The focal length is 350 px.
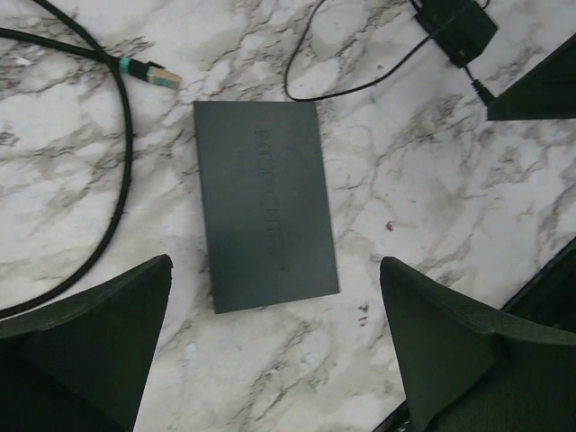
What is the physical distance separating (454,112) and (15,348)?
399 millimetres

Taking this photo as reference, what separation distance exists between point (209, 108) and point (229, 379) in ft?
0.69

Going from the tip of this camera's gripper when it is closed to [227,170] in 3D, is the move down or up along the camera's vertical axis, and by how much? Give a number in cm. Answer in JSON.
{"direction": "up", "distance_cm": 5.6}

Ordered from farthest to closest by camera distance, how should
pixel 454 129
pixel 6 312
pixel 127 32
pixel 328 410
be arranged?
pixel 454 129 > pixel 328 410 > pixel 127 32 > pixel 6 312

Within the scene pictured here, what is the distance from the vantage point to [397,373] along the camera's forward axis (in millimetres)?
320

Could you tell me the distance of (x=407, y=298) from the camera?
117mm

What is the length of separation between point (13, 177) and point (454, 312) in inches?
11.35

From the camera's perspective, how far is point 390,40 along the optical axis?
350 mm

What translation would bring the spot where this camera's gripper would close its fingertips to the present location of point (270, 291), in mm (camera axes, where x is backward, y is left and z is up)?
(-117, 9, -35)

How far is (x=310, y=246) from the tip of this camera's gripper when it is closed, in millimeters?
132

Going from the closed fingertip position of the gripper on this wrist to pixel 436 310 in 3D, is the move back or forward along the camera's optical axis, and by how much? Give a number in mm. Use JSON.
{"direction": "back", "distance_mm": 56}

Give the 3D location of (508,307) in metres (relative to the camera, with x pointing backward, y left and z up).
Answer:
(-0.364, -0.227, -0.091)

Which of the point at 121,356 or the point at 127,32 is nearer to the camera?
the point at 121,356

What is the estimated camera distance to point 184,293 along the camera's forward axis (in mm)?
272

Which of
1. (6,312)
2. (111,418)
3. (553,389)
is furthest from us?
(6,312)

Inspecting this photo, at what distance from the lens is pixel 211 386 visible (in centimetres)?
27.2

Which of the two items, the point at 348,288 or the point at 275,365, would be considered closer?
the point at 275,365

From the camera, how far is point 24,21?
0.838 feet

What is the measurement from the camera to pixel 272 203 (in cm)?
27.3

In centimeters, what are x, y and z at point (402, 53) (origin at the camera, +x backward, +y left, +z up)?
(-35.4, -11.3, 16.8)

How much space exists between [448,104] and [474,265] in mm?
169

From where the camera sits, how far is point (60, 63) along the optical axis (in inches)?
10.23

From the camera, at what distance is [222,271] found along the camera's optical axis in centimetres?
25.7

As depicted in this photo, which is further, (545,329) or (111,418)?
(111,418)

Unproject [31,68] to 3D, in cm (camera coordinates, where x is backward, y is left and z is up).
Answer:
(-25.4, 18.9, 11.0)

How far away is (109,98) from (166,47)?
0.207 feet

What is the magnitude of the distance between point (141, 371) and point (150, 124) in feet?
0.69
